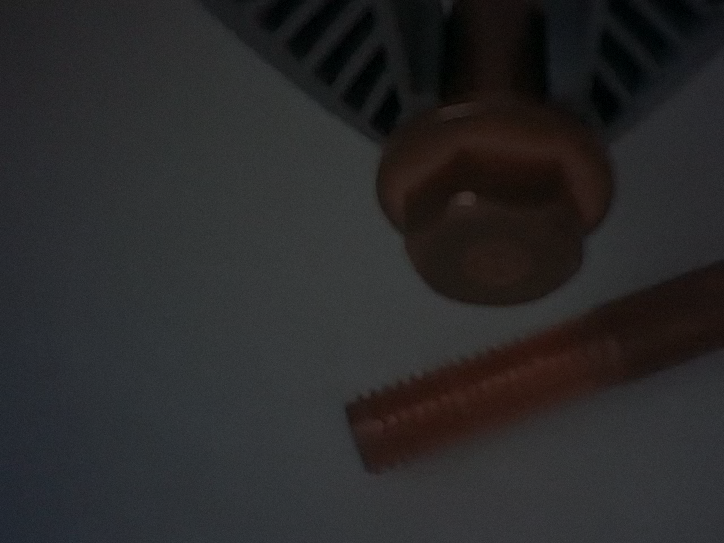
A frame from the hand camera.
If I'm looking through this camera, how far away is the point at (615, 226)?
16.7 cm
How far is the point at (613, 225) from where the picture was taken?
16.7 cm
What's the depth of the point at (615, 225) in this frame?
16.7 cm
